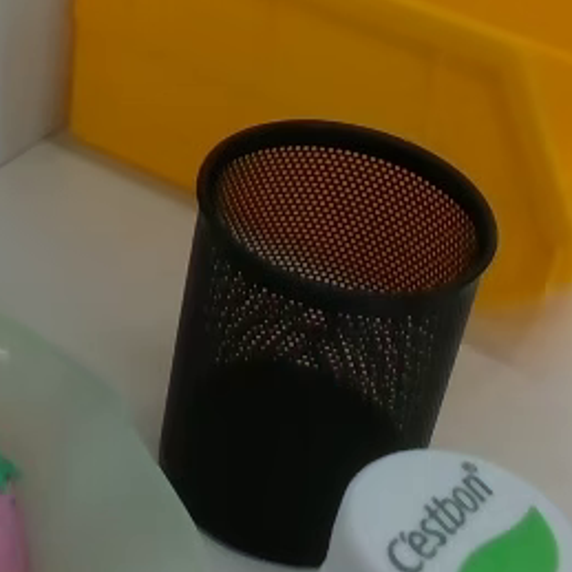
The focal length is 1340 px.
- the pen holder size along longest axis: 13cm
- the pen holder width: 8cm
- farthest of the pen holder and the bin: The bin
